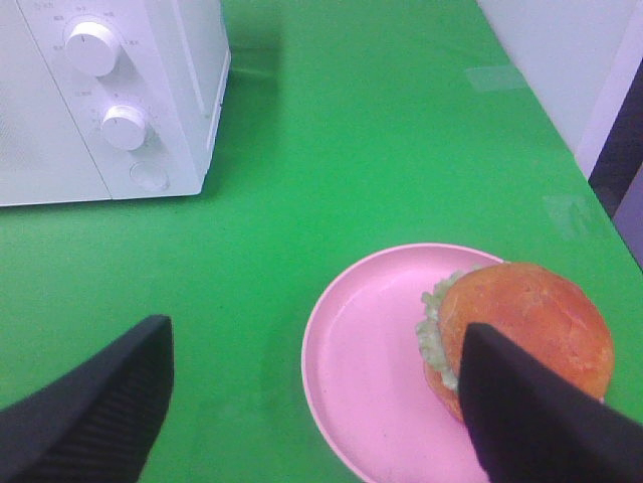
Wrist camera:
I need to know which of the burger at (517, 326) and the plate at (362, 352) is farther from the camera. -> The plate
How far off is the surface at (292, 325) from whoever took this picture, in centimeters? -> 41.5 centimeters
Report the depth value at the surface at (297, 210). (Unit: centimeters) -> 50.8 centimeters
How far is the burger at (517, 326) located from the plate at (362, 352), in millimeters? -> 136 millimeters
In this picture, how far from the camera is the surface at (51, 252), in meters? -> 0.487 meters
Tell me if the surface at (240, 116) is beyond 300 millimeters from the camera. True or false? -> True
